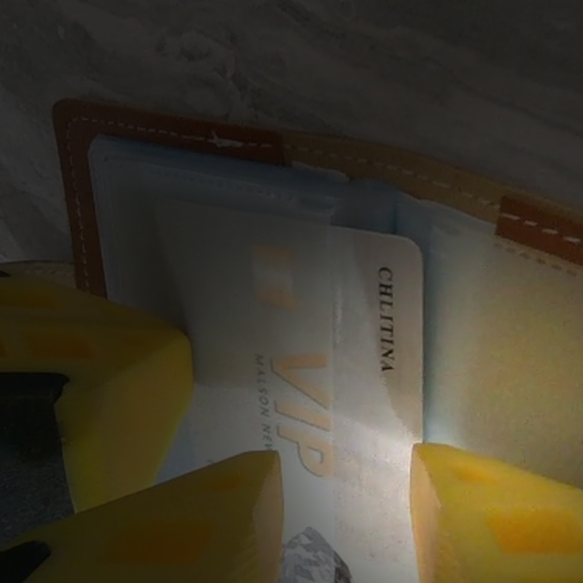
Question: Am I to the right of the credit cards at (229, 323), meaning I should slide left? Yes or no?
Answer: Yes

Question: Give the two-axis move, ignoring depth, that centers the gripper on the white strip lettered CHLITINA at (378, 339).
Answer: Move the gripper 0.5 cm right and 1.8 cm up.

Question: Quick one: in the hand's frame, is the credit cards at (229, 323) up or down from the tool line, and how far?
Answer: 1.0 cm up relative to the gripper axis.

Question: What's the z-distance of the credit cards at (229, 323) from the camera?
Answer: The depth is 11.4 cm.

